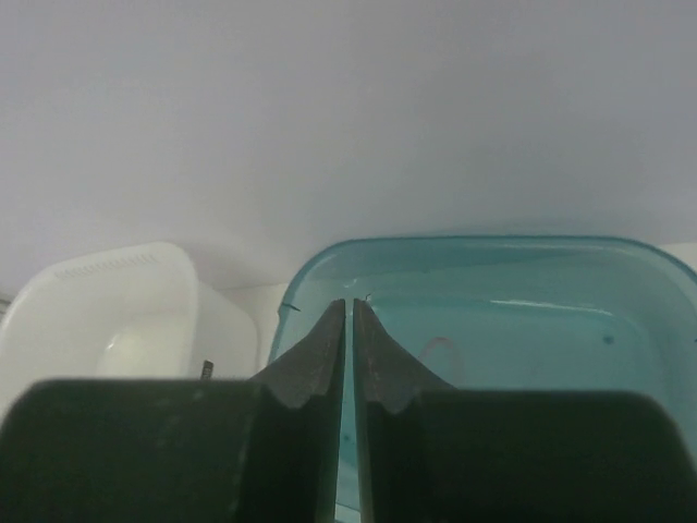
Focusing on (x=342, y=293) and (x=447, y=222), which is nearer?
(x=447, y=222)

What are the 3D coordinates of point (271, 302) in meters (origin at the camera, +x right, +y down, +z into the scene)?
(-0.110, 0.051, 0.567)

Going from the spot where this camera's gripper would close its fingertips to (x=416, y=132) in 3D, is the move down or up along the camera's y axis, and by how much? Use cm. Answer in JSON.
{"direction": "up", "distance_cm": 11.1}

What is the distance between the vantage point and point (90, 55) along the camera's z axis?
263 millimetres

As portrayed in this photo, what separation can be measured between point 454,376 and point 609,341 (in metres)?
0.144

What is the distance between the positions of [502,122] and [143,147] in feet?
0.905

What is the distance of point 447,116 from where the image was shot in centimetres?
28.8

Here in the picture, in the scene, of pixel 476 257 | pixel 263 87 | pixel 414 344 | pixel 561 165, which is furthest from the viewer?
pixel 414 344

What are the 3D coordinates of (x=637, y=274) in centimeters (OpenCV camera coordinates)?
(23.5, 0.8, 35.2)

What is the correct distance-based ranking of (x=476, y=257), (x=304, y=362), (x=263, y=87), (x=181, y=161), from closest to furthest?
(x=304, y=362), (x=263, y=87), (x=181, y=161), (x=476, y=257)

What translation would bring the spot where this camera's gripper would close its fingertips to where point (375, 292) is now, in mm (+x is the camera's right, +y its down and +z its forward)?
(25, 15, 341)

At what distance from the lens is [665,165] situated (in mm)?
317

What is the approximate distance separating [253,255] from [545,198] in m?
0.318

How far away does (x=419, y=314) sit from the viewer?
0.472 meters

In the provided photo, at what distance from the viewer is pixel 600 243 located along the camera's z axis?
1.166ft

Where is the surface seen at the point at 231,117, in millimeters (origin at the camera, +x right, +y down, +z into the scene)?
(-88, -105, 303)

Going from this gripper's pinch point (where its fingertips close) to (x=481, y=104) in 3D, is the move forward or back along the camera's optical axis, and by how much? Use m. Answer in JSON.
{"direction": "forward", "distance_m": 0.128}

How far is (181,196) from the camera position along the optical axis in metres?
0.400

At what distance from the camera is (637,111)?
27.5 centimetres

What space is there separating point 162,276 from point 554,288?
43.6 centimetres

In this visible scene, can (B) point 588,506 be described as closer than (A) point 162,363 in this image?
Yes

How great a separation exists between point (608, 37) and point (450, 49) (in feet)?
0.275

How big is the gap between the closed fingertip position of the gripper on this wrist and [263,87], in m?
0.193

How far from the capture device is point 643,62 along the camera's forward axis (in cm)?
24.3

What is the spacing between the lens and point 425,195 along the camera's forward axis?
372mm

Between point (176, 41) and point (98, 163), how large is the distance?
0.551 feet

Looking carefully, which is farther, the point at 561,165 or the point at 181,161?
the point at 181,161
